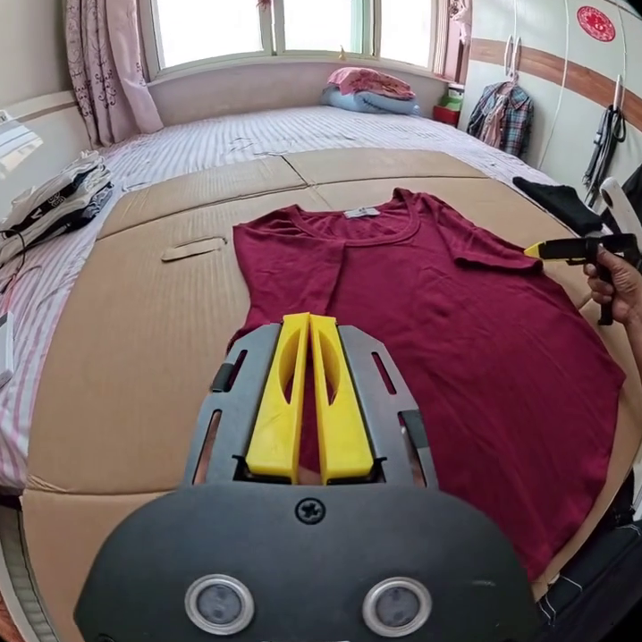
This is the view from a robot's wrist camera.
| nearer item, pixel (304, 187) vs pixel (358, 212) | pixel (358, 212) |
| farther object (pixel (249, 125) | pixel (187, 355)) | pixel (249, 125) |
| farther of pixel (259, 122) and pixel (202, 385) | pixel (259, 122) |
